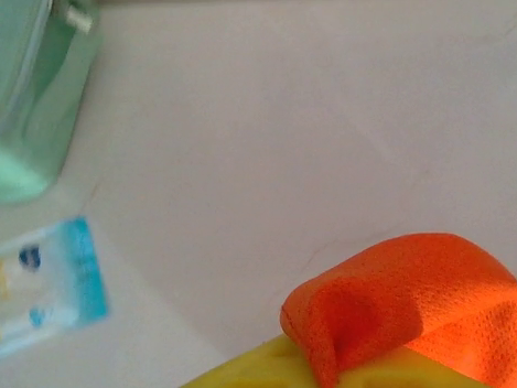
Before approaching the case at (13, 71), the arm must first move 24.3 cm left and 1.2 cm up.
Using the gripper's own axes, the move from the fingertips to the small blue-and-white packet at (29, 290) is 23.8 cm left, 14.9 cm down and 20.5 cm forward.
